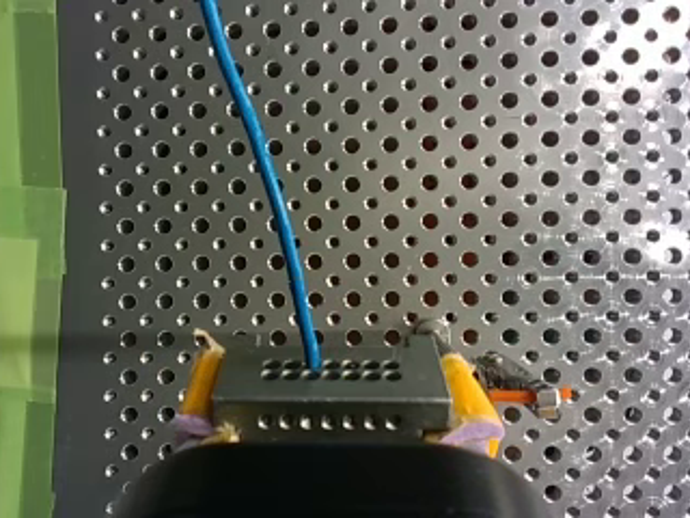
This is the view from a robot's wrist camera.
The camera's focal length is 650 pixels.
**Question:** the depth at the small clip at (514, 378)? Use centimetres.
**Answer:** 19.1 cm

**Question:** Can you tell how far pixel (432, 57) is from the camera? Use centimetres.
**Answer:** 33.8 cm

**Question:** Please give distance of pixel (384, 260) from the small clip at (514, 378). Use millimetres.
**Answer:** 160 mm

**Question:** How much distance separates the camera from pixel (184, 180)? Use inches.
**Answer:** 13.4 in

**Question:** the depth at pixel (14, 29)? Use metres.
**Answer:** 0.345 m

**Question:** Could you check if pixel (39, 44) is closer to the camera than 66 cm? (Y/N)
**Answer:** Y

